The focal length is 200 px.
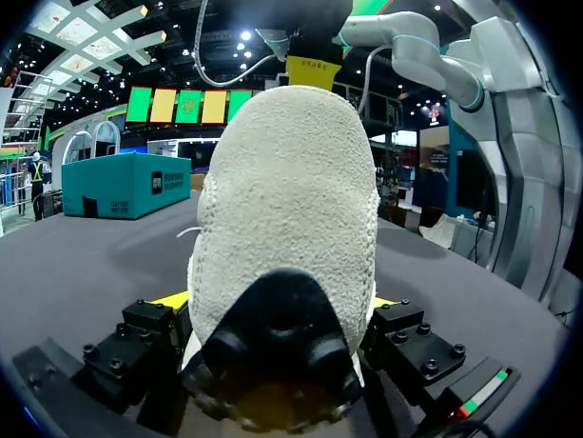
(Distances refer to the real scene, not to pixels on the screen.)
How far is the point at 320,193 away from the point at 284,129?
0.025 m

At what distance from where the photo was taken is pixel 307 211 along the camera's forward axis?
6.0 centimetres

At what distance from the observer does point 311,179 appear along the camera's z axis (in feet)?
0.202

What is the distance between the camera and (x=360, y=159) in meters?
0.068

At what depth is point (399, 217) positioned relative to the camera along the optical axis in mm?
2978

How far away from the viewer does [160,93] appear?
3.938 metres

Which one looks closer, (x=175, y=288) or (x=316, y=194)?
(x=316, y=194)

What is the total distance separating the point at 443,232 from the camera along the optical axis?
1538mm

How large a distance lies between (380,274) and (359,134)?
18.1 centimetres

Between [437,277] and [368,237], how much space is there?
0.213 metres

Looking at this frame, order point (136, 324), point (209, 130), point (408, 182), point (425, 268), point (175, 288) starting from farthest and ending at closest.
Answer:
1. point (209, 130)
2. point (408, 182)
3. point (425, 268)
4. point (175, 288)
5. point (136, 324)

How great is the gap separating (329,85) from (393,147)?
9.652ft

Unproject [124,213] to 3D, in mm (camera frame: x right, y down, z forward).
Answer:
(-349, -12, 314)

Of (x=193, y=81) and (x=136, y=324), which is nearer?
(x=136, y=324)

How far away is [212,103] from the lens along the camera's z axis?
14.280ft

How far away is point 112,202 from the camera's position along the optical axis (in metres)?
0.303

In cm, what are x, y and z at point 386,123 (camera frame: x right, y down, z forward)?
(130.0, -128.9, 228.9)

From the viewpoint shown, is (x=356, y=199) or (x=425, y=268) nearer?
(x=356, y=199)

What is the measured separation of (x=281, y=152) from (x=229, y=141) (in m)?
0.019

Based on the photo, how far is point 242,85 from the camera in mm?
4863

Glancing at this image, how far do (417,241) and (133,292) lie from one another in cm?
44.1

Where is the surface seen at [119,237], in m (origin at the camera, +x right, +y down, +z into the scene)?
(-0.266, 0.028, 0.227)

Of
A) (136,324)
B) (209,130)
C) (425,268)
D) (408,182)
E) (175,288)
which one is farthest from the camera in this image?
(209,130)
